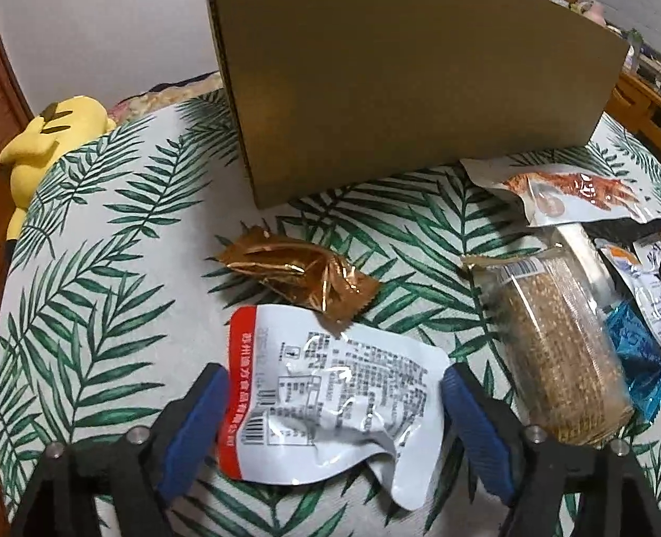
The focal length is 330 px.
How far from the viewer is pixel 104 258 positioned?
6.23 inches

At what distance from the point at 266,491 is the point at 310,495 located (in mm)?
16

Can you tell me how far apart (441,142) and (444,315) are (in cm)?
10.6

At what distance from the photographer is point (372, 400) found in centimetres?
10.1

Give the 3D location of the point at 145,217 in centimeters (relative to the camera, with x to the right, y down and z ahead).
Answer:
(-11.4, -3.3, 17.5)

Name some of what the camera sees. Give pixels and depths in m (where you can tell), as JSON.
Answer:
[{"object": "blue wrapper", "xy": [636, 353]}, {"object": "desk", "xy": [109, 248], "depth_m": 0.163}]

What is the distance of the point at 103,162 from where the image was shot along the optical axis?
220 mm

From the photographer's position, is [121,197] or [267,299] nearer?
[267,299]

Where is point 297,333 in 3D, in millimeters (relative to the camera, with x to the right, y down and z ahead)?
(-12, 23, 114)

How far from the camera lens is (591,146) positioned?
23.1cm

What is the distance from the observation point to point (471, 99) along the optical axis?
0.500 feet

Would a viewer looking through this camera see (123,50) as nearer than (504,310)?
No

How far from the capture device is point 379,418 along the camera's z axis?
0.097m

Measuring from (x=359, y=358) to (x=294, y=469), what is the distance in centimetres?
4.6

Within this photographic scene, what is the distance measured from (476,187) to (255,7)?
157 millimetres

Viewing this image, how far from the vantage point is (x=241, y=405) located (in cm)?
10.4

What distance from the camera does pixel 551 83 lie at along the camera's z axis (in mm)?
153

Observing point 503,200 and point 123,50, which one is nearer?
point 503,200
